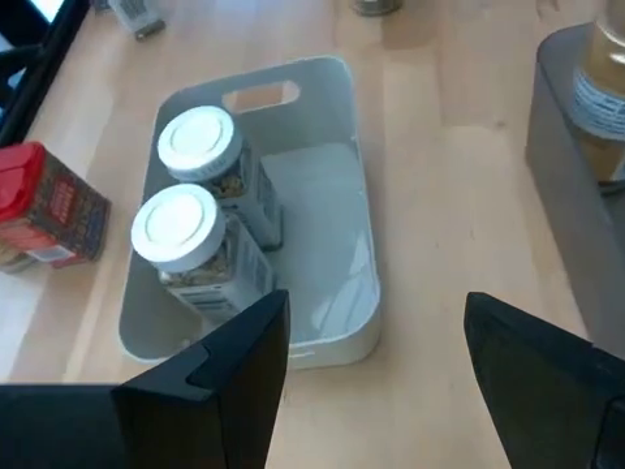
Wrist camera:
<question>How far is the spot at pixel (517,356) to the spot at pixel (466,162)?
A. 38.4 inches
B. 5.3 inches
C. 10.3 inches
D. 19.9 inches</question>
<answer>C.</answer>
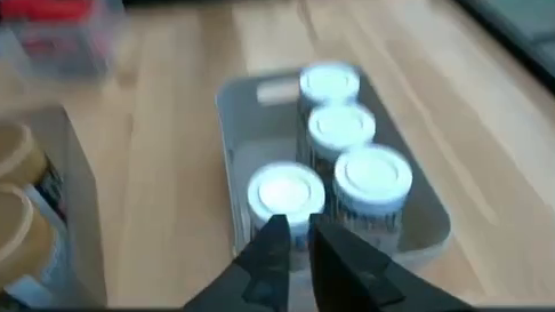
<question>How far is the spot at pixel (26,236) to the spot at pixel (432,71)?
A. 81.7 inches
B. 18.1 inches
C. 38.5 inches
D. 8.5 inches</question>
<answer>B.</answer>
